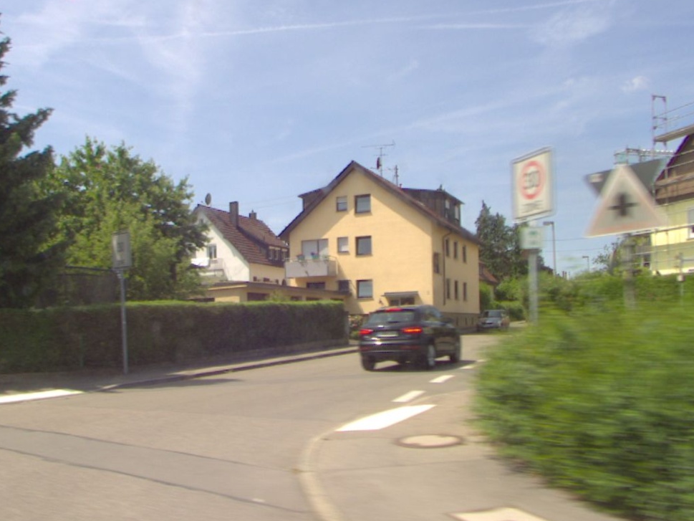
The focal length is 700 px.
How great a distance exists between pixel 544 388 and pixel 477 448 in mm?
1509

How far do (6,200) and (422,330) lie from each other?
10.5 m

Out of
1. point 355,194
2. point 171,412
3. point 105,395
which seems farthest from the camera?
point 355,194

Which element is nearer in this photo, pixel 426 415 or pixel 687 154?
pixel 426 415

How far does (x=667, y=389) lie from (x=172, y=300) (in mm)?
19979

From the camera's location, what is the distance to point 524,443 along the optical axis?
21.4 feet

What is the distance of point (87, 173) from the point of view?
25.4 m

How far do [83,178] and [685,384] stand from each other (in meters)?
24.5

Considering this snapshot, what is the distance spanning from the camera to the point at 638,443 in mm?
4799

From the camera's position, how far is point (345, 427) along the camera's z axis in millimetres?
8934

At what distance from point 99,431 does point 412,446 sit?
4341mm

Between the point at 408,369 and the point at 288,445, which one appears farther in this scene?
the point at 408,369

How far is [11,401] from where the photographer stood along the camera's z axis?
40.7ft

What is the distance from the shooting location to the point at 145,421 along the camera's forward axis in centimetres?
982

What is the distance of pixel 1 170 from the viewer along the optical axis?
1562 cm

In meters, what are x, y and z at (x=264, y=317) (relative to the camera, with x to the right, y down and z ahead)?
(-2.86, 1.85, 23.84)

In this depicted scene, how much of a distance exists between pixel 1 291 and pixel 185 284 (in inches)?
314

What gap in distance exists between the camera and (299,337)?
26.5 meters

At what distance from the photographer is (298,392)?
13.3m

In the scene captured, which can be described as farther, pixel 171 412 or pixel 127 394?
pixel 127 394

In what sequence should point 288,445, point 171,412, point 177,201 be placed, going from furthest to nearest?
point 177,201, point 171,412, point 288,445

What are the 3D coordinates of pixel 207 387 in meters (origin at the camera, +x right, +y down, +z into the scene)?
(-3.01, 2.61, 14.73)

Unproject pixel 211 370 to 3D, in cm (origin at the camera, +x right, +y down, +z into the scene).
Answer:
(-359, 279, 1818)
